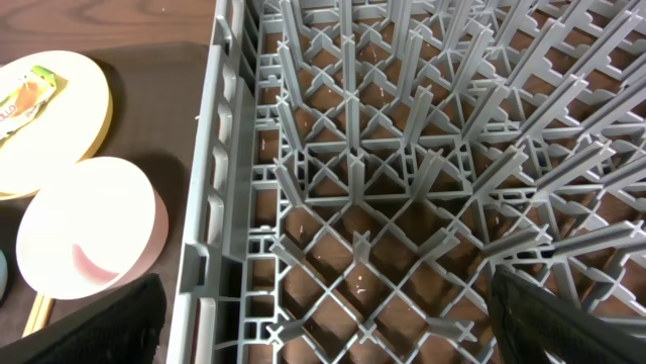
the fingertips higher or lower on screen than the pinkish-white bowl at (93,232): Lower.
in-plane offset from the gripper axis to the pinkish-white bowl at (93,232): Left 0.217 m; down 0.102 m.
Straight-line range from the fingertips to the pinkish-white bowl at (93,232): 0.305 m.
